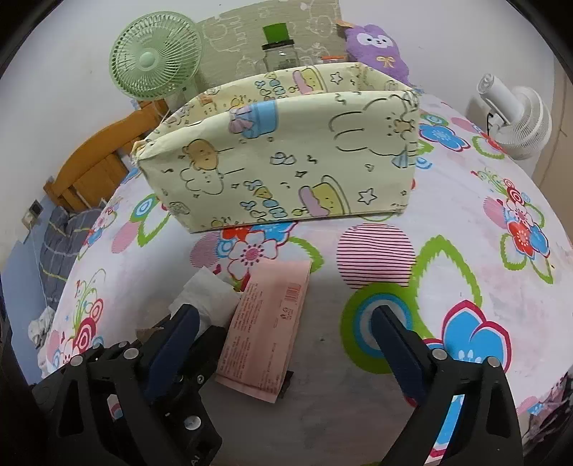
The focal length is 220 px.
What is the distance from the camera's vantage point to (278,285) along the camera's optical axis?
0.139 meters

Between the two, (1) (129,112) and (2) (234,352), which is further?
(1) (129,112)

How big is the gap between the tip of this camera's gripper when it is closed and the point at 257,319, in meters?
0.019

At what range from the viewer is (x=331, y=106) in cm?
9.5

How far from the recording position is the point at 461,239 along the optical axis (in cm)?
13.1

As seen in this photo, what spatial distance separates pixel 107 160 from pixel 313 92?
0.840 m

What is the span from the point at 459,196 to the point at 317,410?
0.207m

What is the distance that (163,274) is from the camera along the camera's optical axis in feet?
0.583

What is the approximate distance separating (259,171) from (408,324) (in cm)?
13.1

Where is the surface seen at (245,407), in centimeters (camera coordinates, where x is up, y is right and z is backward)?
(-9.4, -2.3, -10.1)

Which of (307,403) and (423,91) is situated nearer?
(307,403)

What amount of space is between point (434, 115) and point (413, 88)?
200mm

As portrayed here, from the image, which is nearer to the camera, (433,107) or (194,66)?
(433,107)

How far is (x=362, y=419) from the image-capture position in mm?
84

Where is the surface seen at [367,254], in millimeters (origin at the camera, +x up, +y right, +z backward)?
(-6, 57, -145)

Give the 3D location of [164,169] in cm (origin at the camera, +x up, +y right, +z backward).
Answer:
(5.2, -8.2, -12.9)

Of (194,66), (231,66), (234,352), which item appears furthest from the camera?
(231,66)

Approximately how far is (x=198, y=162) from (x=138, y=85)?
1.324ft

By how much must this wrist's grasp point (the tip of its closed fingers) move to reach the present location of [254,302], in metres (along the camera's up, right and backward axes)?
(0.001, -0.020, -0.005)

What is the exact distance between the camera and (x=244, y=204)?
15.8 cm

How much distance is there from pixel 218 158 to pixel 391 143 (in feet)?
0.346

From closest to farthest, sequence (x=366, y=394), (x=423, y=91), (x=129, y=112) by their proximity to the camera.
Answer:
1. (x=366, y=394)
2. (x=423, y=91)
3. (x=129, y=112)

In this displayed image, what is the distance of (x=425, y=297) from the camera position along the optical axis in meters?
0.116

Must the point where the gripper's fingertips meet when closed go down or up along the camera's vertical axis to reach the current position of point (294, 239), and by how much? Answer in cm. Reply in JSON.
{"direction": "up", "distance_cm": 4.1}

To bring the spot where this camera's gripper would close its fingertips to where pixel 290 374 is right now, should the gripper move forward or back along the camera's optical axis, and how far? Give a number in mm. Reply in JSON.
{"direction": "back", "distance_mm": 20}

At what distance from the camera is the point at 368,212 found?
0.157 m

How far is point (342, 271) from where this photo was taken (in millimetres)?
142
